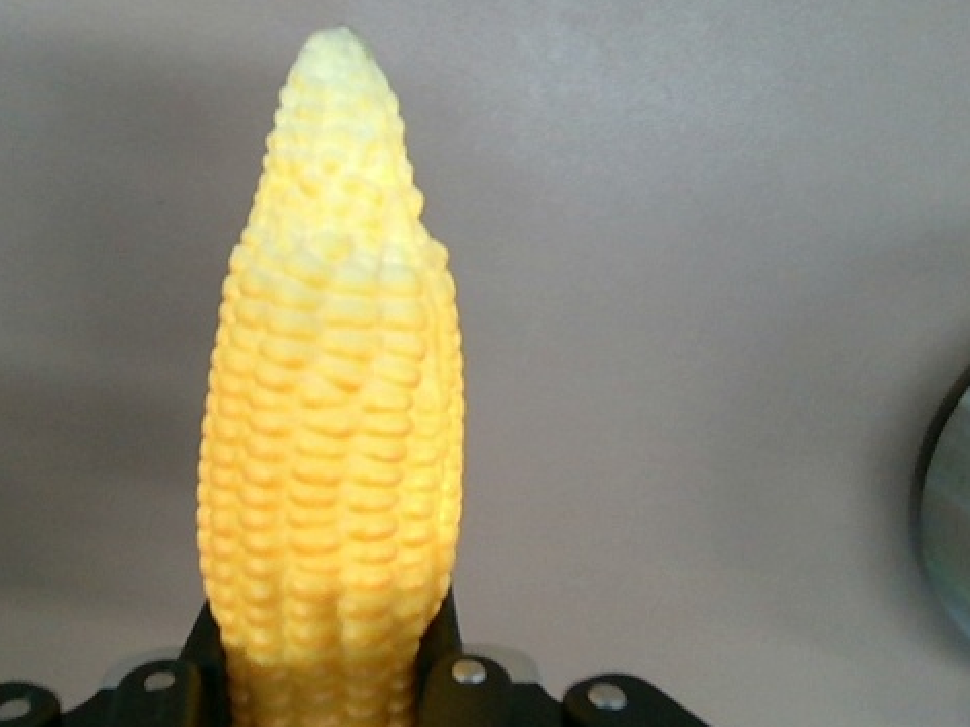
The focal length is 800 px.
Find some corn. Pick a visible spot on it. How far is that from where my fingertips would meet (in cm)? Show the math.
Where the fingertips would meet: at (335, 606), depth ≈ 16.4 cm
Corn: at (333, 411), depth ≈ 11.8 cm
Ahead = object depth − fingertip depth = 11.8 − 16.4 = -4.6 cm
Right of the fingertips ≈ 0.3 cm
Down from the fingertips ≈ -4.6 cm
Total distance = √(ahead² + right² + down²) = √((-4.6)² + 0.3² + (-4.6)²) = 6.5 cm
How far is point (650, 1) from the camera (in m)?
0.324
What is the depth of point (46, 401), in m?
0.379
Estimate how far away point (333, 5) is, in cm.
32.6
